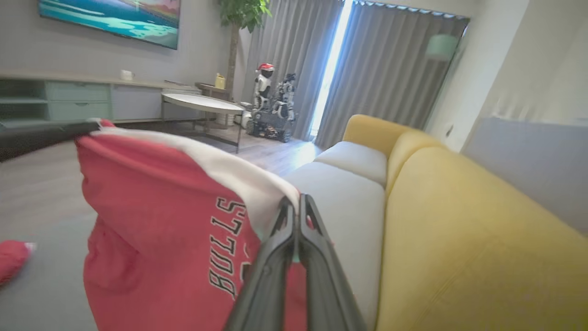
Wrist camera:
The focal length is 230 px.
Q: Check which of the spot at (134, 295) and the spot at (526, 275) is farther from the camera.
A: The spot at (526, 275).
Q: Between the spot at (134, 295) and the spot at (388, 193), what's the distance in cm? No need to be exact.
A: ~143 centimetres.
Q: What's the depth of the spot at (342, 70) in this frame in cm? No need to be exact.
A: ~337 centimetres.
Q: the depth at the spot at (69, 201) in cm? No need to be exact.
A: ~115 centimetres.
Q: How far is the spot at (460, 239) to the spot at (347, 182) in cm? No need to be exact.
A: ~91 centimetres.
Q: distance camera the spot at (388, 193)
I need it in cm. No need to be exact.
A: ~141 centimetres.
Q: What depth does the camera see the spot at (460, 239) at in cm? No need to be exact.
A: ~40 centimetres.
